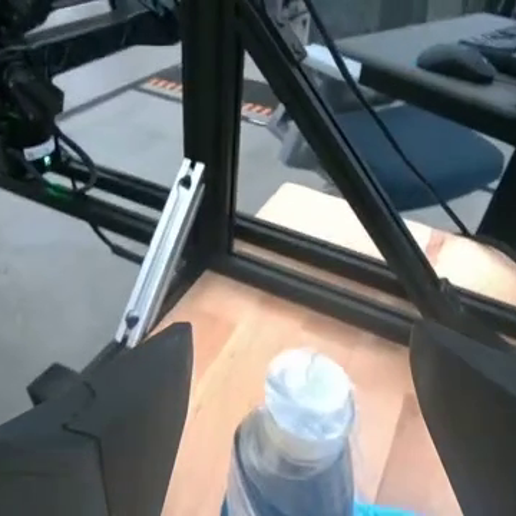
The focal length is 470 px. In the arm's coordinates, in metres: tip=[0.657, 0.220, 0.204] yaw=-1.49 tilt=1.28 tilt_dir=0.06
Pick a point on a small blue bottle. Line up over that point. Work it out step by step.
Small blue bottle: at (290, 445)
Where the gripper would land: below the image
Offset right in the image ≈ 0.003 m
Offset up in the image ≈ 0.008 m
Image right, in the arm's axes = (cos(yaw), sin(yaw)) = (cos(-1.49), sin(-1.49)) = (0.081, -0.997)
Image up, in the arm's axes = (-sin(yaw), cos(yaw)) = (0.997, 0.081)
Move = offset right * image right + offset up * image up = 0.003 * (0.081, -0.997) + 0.008 * (0.997, 0.081) = (0.008, -0.002) m
Target = tip + move = (0.657, 0.220) + (0.008, -0.002) = (0.665, 0.218) m
Length of the move = sqrt(0.008^2 + (-0.002)^2) = 0.008 m
Lined up before moving (within 0.02 m)? 0.008 < 0.02, so yes
